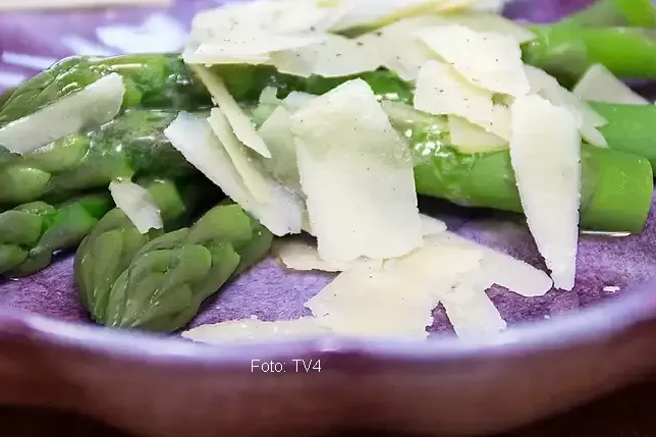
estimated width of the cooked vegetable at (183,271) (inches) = 0.5
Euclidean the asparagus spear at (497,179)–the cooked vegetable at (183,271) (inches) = 2.3
